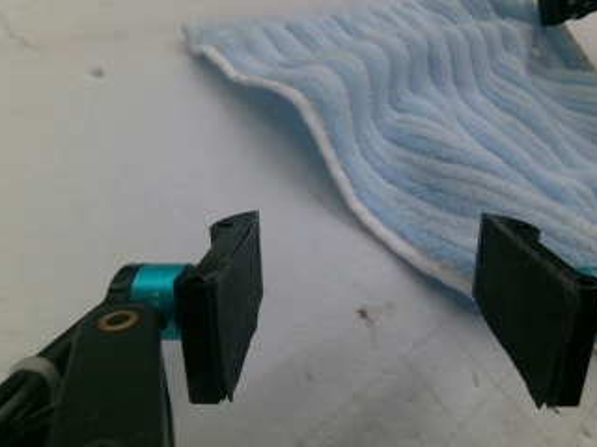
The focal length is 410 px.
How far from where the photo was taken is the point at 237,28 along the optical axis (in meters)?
0.21

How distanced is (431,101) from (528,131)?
0.05 meters

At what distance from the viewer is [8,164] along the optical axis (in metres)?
0.14

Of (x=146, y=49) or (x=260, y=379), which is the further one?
(x=146, y=49)

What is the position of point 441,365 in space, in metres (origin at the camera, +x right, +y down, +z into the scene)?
(0.044, 0.044, 0.122)

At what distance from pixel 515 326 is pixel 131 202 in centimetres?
12.4

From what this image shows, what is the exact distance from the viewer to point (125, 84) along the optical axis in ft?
0.60

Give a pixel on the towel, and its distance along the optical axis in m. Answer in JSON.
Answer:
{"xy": [512, 120], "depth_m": 0.196}

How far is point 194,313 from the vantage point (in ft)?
0.23

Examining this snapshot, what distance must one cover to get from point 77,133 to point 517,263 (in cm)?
15.8

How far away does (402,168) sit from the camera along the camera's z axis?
160mm

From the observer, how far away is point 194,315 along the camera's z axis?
0.228ft

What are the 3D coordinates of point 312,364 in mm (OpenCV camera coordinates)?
(4, 41, 117)

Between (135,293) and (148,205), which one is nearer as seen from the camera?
(135,293)

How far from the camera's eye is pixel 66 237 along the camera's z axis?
0.13m

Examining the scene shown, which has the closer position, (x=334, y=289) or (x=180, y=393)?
(x=180, y=393)

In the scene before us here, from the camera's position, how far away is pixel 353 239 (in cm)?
14.9

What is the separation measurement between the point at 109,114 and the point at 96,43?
0.06 meters
